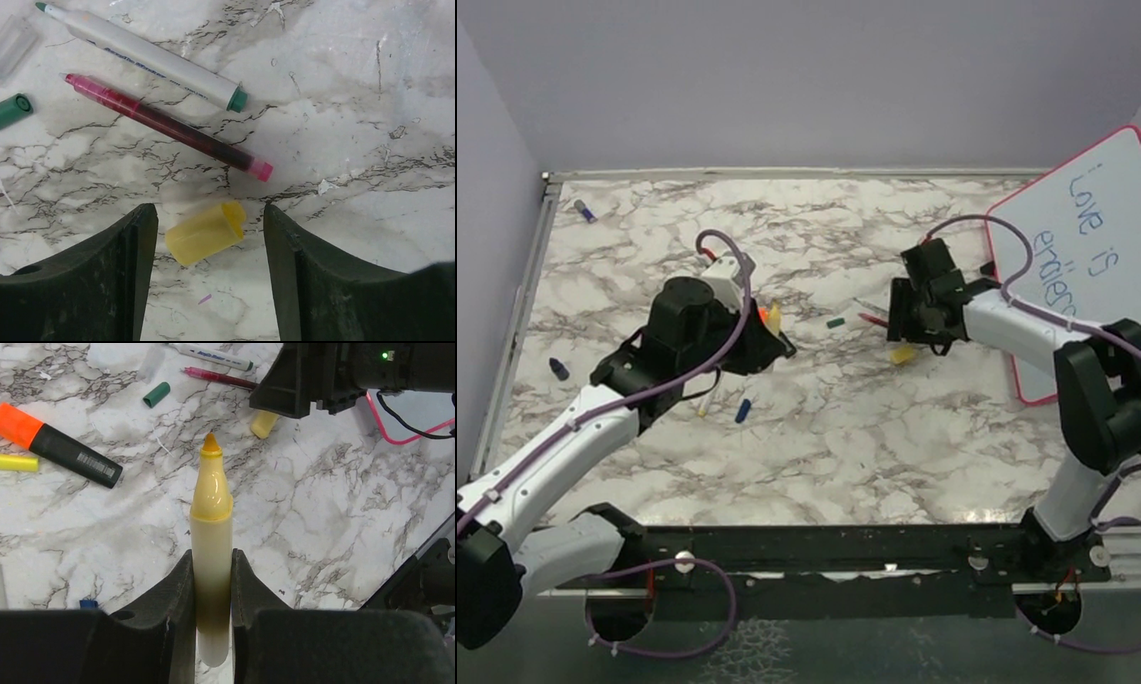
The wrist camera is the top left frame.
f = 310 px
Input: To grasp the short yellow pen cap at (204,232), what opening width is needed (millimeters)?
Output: about 24 millimeters
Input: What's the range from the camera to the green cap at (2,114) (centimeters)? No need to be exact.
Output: about 17 centimeters
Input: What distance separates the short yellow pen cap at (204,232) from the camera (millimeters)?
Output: about 163 millimeters
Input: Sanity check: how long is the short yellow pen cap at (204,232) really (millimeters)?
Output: about 47 millimeters
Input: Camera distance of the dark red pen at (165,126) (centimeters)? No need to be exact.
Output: about 16 centimeters
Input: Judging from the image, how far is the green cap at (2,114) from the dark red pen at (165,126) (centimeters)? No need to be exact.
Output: about 9 centimeters
